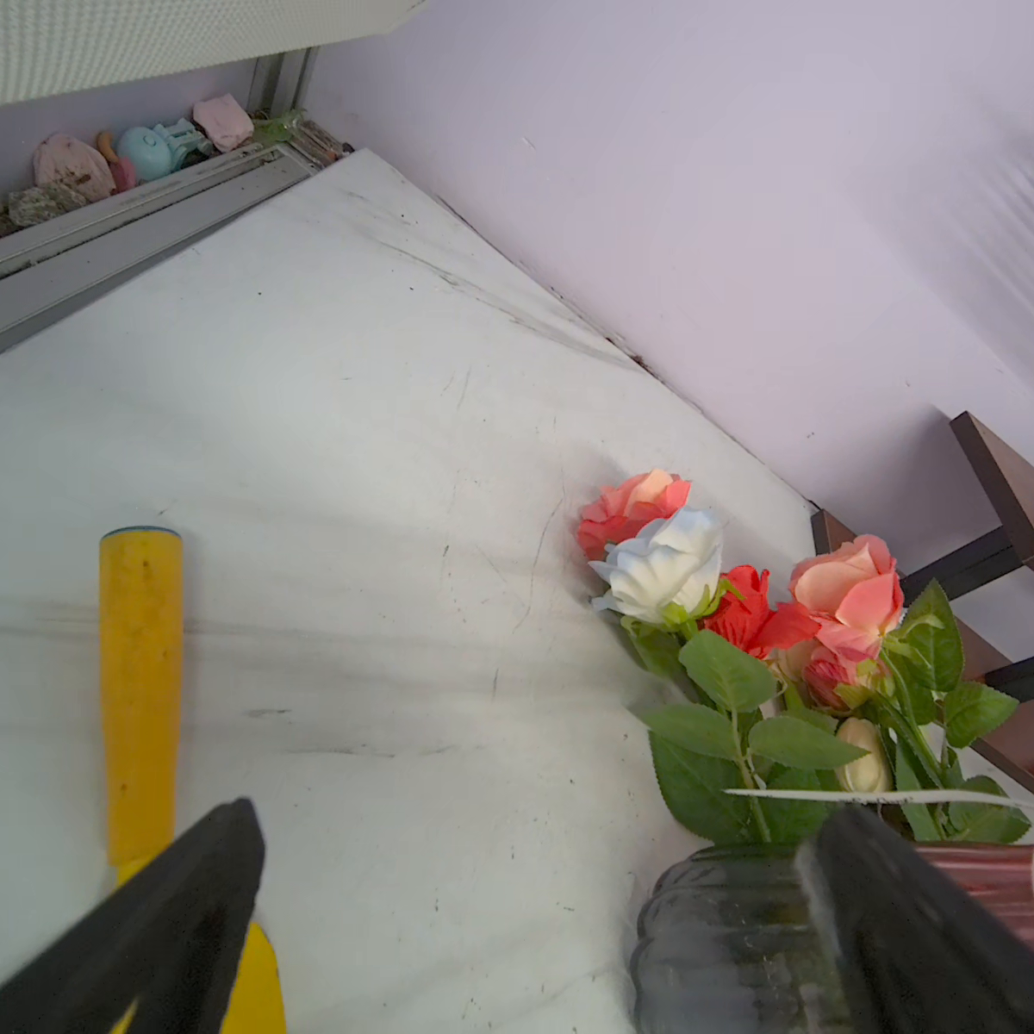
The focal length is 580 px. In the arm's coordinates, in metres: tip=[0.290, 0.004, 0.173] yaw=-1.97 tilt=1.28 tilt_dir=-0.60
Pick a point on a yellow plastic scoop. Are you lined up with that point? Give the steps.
Yellow plastic scoop: at (138, 551)
Going straight down, the gripper lands at: (283, 964)
Gap right in the image: about -0.090 m
Gap up in the image: about 0.100 m
Image right, in the arm's axes = (cos(yaw), sin(yaw)) = (cos(-1.97), sin(-1.97)) = (-0.389, -0.921)
Image up, in the arm's axes = (-sin(yaw), cos(yaw)) = (0.921, -0.389)
Move = gap right * image right + gap up * image up = -0.090 * (-0.389, -0.921) + 0.100 * (0.921, -0.389) = (0.127, 0.044) m
Goal = tip + move = (0.290, 0.004) + (0.127, 0.044) = (0.417, 0.048) m
Distance to move = sqrt(0.127^2 + 0.044^2) = 0.134 m
Lined up (within 0.02 m)? 0.134 >= 0.02, so no
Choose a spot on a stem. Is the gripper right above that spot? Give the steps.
Stem: at (752, 781)
Going straight down, the gripper lands at: (283, 964)
Gap right in the image: about 0.195 m
Gap up in the image: about 0.078 m
Image right, in the arm's axes = (cos(yaw), sin(yaw)) = (cos(-1.97), sin(-1.97)) = (-0.389, -0.921)
Image up, in the arm's axes = (-sin(yaw), cos(yaw)) = (0.921, -0.389)
Move = gap right * image right + gap up * image up = 0.195 * (-0.389, -0.921) + 0.078 * (0.921, -0.389) = (-0.004, -0.210) m
Goal = tip + move = (0.290, 0.004) + (-0.004, -0.210) = (0.286, -0.206) m
Distance to move = sqrt((-0.004)^2 + (-0.210)^2) = 0.210 m
Lined up (within 0.02 m)? 0.210 >= 0.02, so no
